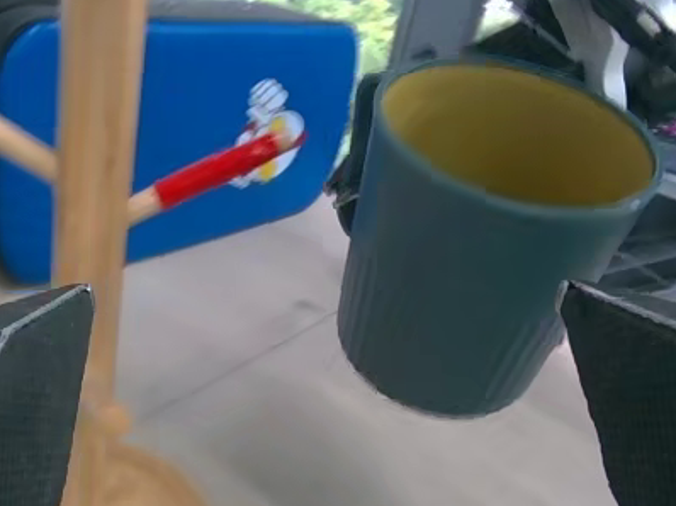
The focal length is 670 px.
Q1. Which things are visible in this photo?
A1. A cup, a wooden stand with pegs, a blue object bearing a cartoon figure, a pale surface and two dark gripper fingers are visible.

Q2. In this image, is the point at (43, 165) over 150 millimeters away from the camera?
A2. yes

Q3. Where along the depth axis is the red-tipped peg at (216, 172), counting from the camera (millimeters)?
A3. 213 millimeters

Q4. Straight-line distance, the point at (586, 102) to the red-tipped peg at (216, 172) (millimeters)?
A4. 117 millimeters

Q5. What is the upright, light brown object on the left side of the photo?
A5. It is the post of a wooden stand with pegs.

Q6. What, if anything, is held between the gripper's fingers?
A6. Nothing appears to be held.

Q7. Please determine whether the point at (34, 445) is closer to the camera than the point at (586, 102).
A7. yes

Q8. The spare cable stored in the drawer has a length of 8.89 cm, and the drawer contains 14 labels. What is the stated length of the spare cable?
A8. 8.89 cm

